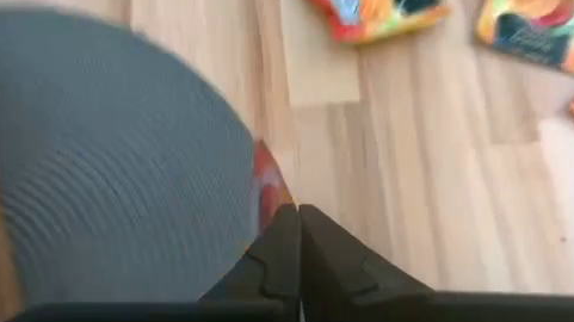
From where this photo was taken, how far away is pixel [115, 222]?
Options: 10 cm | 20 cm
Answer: 20 cm
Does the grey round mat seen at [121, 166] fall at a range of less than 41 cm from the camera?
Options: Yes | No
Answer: Yes
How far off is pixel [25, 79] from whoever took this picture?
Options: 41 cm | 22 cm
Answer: 22 cm
